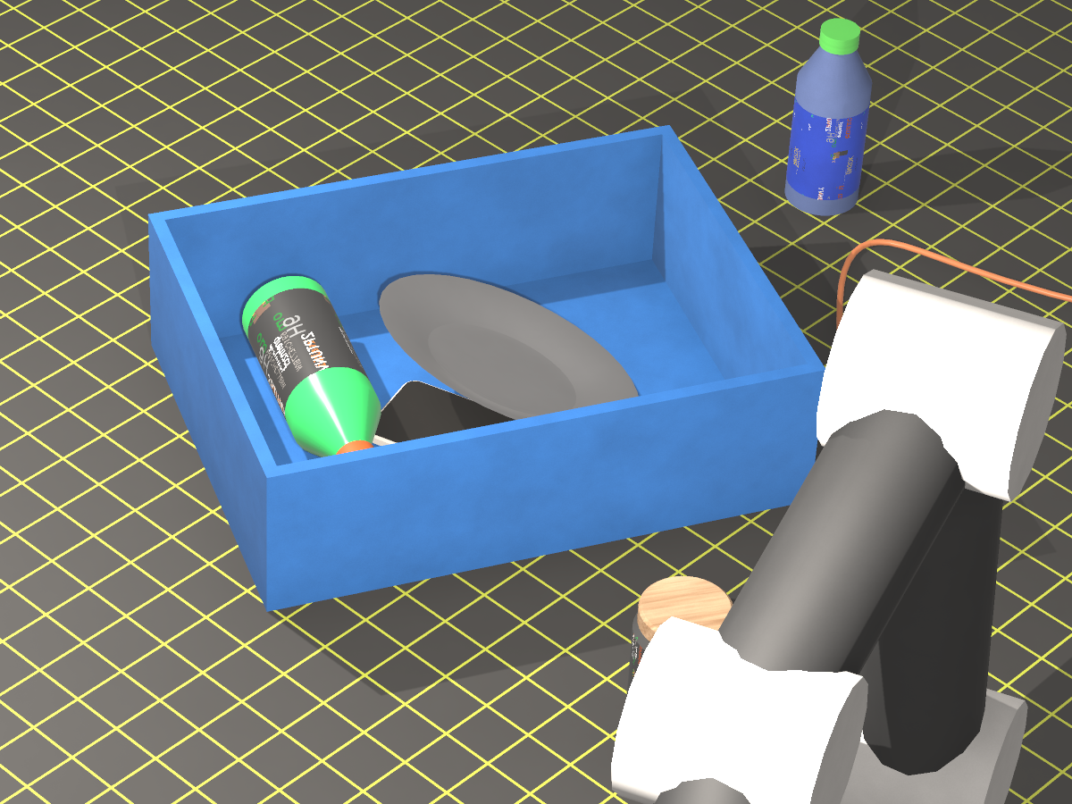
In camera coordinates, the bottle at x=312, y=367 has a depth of 2.66 metres.
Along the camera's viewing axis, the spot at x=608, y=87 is 3.06 metres out.
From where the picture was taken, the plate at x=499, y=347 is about 2.76 metres away.
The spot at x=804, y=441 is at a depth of 2.64 metres.
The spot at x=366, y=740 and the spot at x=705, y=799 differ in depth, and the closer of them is the spot at x=705, y=799.
